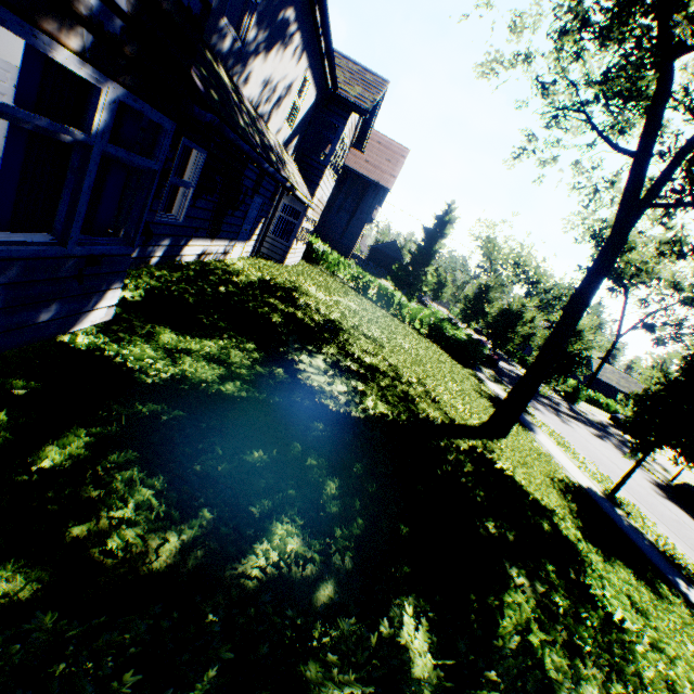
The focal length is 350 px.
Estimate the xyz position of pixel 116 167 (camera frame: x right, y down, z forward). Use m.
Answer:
(-2.49, -1.94, 3.76)

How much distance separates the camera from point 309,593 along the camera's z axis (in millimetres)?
2857

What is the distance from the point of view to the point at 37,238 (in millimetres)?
3275

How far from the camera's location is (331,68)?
1105 centimetres

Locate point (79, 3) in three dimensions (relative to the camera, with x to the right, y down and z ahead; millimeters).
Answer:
(-1866, -2395, 2422)

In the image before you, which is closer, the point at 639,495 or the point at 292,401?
the point at 292,401

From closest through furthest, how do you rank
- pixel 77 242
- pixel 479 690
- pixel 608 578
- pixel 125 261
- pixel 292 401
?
pixel 479 690
pixel 77 242
pixel 125 261
pixel 292 401
pixel 608 578

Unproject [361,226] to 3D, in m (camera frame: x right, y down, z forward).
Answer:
(1.13, -9.32, 26.73)

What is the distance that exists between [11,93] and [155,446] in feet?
36.3

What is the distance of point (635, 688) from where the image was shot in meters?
4.20

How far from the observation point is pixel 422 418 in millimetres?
8070

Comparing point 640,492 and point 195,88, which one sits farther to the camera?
point 640,492

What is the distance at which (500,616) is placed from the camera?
12.0 ft

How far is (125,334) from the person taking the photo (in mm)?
4520

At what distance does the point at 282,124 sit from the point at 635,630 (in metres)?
13.8

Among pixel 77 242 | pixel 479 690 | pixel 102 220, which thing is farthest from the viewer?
pixel 102 220

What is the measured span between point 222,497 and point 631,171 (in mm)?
13414

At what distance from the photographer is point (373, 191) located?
85.4ft

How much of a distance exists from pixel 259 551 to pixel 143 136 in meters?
5.92

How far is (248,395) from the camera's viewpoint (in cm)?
476

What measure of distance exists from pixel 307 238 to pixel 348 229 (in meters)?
10.0

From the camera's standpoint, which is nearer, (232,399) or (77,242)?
(77,242)

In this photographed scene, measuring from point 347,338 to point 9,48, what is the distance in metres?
10.9
